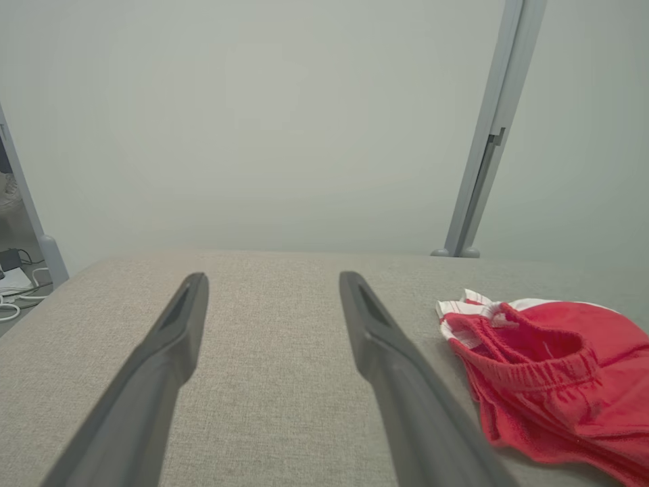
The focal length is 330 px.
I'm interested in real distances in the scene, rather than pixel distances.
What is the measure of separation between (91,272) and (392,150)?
580 millimetres

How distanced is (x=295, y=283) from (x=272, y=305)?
2.14 inches

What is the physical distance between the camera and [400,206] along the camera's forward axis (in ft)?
2.46

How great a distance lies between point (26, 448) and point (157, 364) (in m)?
0.24

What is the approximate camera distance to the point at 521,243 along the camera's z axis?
2.660 ft

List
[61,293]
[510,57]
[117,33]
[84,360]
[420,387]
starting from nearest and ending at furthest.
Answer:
[420,387]
[84,360]
[61,293]
[117,33]
[510,57]

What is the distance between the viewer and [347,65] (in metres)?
0.63

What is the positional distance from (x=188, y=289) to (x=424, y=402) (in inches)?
2.51

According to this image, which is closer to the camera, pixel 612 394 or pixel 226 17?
pixel 612 394

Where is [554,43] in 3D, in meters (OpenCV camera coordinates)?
(0.413, -0.360, 0.646)

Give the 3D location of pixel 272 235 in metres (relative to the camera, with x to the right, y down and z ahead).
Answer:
(-0.121, -0.018, 0.763)

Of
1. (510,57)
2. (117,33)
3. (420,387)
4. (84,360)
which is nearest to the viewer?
(420,387)

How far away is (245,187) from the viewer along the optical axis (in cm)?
71.3

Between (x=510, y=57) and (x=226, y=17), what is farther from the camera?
(x=510, y=57)

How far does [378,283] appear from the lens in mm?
406

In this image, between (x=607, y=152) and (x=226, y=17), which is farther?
(x=607, y=152)

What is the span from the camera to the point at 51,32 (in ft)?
1.83

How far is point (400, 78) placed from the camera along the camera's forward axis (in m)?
0.65

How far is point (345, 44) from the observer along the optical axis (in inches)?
24.31

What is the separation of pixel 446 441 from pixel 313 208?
0.69 m

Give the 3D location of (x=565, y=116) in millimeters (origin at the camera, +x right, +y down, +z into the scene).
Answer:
(465, -245, 697)

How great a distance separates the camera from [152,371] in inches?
2.46

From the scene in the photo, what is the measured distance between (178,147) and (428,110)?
50.6 centimetres
